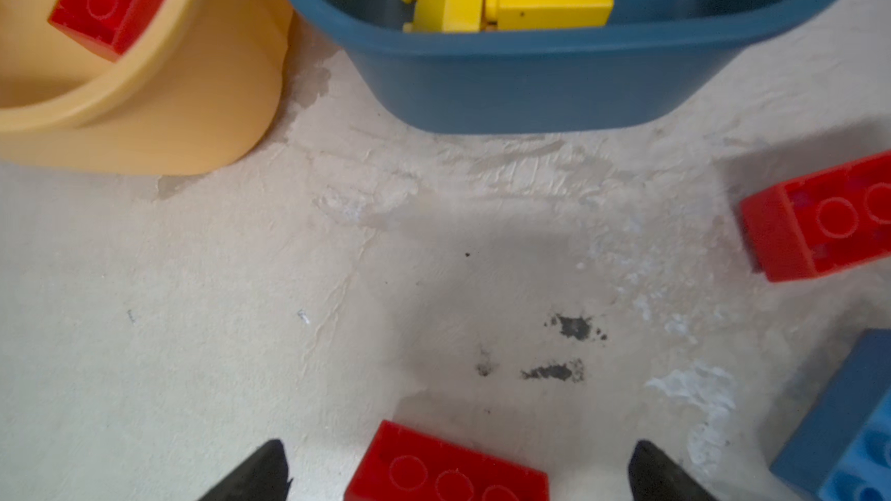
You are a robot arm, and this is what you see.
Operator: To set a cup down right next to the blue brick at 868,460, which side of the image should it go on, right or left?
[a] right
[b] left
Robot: a
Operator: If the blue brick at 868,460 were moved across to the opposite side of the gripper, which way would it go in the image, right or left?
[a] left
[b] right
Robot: a
